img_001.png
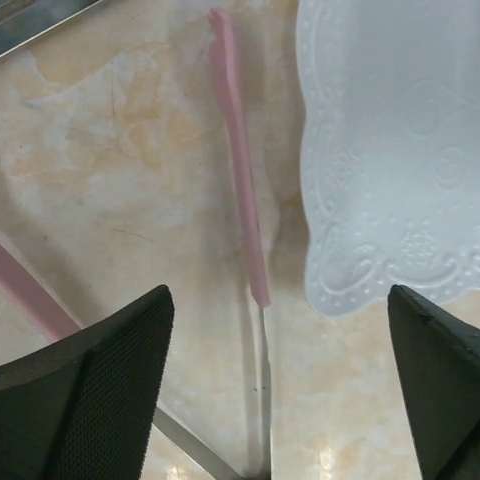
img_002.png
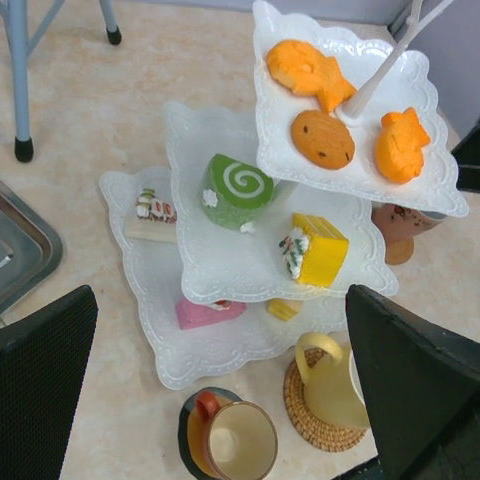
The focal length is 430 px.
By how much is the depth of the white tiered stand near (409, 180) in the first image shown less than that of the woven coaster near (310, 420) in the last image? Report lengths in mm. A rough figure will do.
218
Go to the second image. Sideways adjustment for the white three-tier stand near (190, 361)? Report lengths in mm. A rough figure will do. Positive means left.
30
